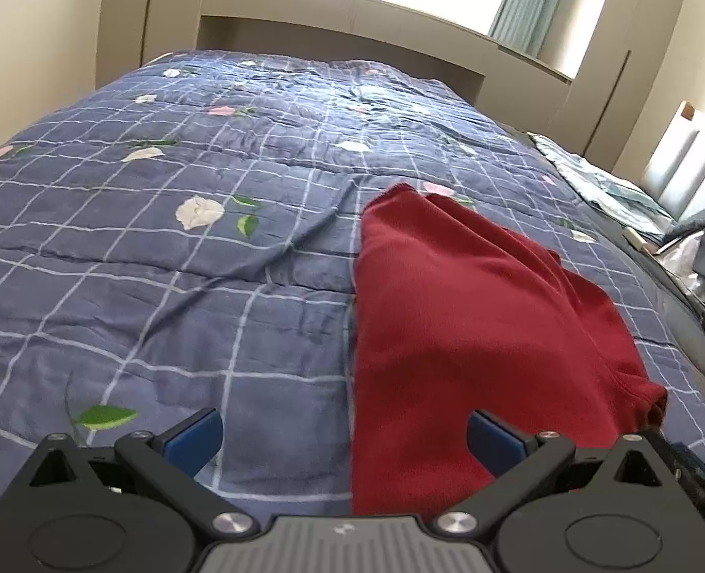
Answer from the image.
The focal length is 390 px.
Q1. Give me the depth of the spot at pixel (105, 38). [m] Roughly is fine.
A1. 1.30 m

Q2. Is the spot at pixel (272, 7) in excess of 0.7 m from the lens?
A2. Yes

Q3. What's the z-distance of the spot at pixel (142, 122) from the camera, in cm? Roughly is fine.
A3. 46 cm

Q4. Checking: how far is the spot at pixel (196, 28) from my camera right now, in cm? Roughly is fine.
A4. 137 cm

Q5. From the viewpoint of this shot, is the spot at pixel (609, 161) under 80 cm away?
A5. No

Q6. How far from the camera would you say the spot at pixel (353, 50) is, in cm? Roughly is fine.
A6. 165 cm

